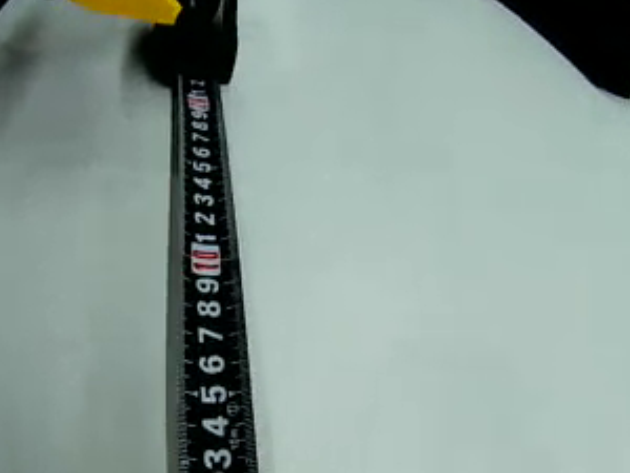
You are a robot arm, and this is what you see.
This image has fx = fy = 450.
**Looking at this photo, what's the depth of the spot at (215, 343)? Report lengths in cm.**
12.6 cm.

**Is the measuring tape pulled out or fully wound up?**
Pulled out

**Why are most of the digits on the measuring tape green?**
They aren't green; most are white.

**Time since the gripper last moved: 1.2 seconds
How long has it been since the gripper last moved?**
It has been 1.2 seconds since the gripper last moved.

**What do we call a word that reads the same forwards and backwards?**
A word that reads the same in both directions is called a palindrome.

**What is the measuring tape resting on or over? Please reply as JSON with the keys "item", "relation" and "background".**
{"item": "measuring tape", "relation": "on or over", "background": "plain pale surface"}

